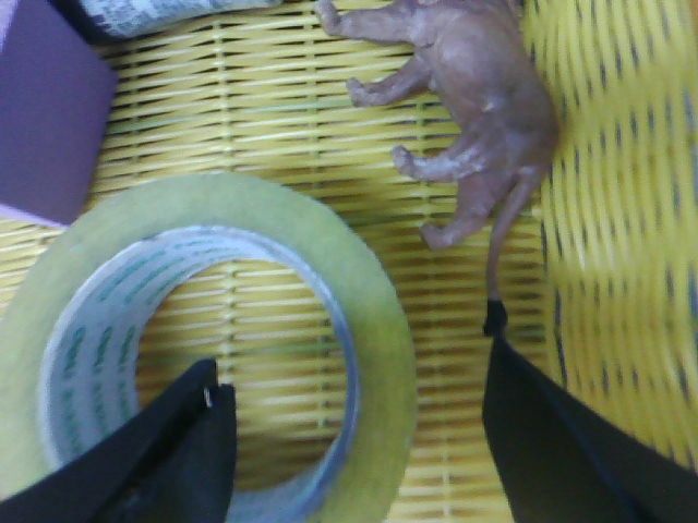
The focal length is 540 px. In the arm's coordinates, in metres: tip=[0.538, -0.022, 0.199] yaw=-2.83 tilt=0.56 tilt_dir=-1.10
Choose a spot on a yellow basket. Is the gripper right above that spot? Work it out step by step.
Yellow basket: pixel (236, 92)
Spot straight below the gripper: (366, 390)
Offset right in the image ~ -0.048 m
Offset up in the image ~ 0.105 m
Image right, in the arm's axes = (cos(yaw), sin(yaw)) = (cos(-2.83), sin(-2.83)) = (-0.952, -0.307)
Image up, in the arm's axes = (-sin(yaw), cos(yaw)) = (0.307, -0.952)
Move = offset right * image right + offset up * image up = -0.048 * (-0.952, -0.307) + 0.105 * (0.307, -0.952) = (0.078, -0.085) m
Goal = tip + move = (0.538, -0.022) + (0.078, -0.085) = (0.616, -0.107) m
Length of the move = sqrt(0.078**2 + (-0.085)**2) = 0.115 m
Lined up (within 0.02 m)? 0.115 >= 0.02, so no
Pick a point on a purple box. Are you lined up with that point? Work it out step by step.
Purple box: pixel (57, 86)
Spot straight below the gripper: (366, 390)
Offset right in the image ~ -0.094 m
Offset up in the image ~ 0.093 m
Image right, in the arm's axes = (cos(yaw), sin(yaw)) = (cos(-2.83), sin(-2.83)) = (-0.952, -0.307)
Image up, in the arm's axes = (-sin(yaw), cos(yaw)) = (0.307, -0.952)
Move = offset right * image right + offset up * image up = -0.094 * (-0.952, -0.307) + 0.093 * (0.307, -0.952) = (0.118, -0.060) m
Goal = tip + move = (0.538, -0.022) + (0.118, -0.060) = (0.656, -0.082) m
Length of the move = sqrt(0.118**2 + (-0.060)**2) = 0.132 m
Lined up (within 0.02 m)? 0.132 >= 0.02, so no
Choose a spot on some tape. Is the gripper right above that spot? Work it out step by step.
Tape: pixel (81, 309)
Spot straight below the gripper: (366, 390)
Offset right in the image ~ -0.075 m
Offset up in the image ~ 0.022 m
Image right, in the arm's axes = (cos(yaw), sin(yaw)) = (cos(-2.83), sin(-2.83)) = (-0.952, -0.307)
Image up, in the arm's axes = (-sin(yaw), cos(yaw)) = (0.307, -0.952)
Move = offset right * image right + offset up * image up = -0.075 * (-0.952, -0.307) + 0.022 * (0.307, -0.952) = (0.078, 0.002) m
Goal = tip + move = (0.538, -0.022) + (0.078, 0.002) = (0.616, -0.020) m
Length of the move = sqrt(0.078**2 + 0.002**2) = 0.078 m
Lined up (within 0.02 m)? 0.078 >= 0.02, so no
